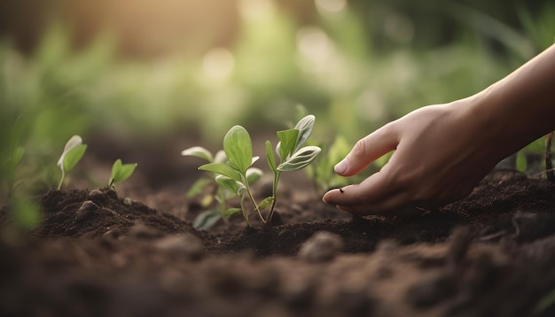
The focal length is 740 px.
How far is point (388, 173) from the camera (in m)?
0.694
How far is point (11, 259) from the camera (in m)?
0.539
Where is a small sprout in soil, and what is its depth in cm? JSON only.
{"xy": [245, 160], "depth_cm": 71.9}
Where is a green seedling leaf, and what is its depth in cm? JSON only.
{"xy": [71, 156], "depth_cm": 77.0}
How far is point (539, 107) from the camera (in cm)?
66.7
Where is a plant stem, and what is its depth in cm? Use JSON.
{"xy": [274, 196], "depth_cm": 72.6}
